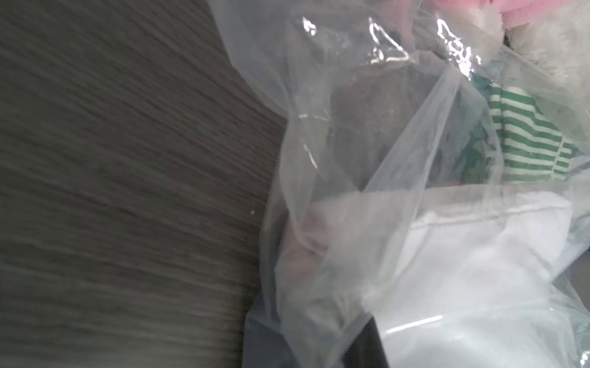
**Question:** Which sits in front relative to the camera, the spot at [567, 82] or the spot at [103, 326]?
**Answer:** the spot at [103, 326]

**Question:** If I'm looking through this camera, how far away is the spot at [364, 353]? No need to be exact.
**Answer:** about 0.07 m

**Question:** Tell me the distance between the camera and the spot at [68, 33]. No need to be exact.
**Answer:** about 0.09 m

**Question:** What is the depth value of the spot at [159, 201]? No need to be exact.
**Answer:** about 0.11 m

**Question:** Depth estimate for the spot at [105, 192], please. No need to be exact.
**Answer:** about 0.10 m

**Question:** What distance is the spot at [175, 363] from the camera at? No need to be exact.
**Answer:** about 0.12 m

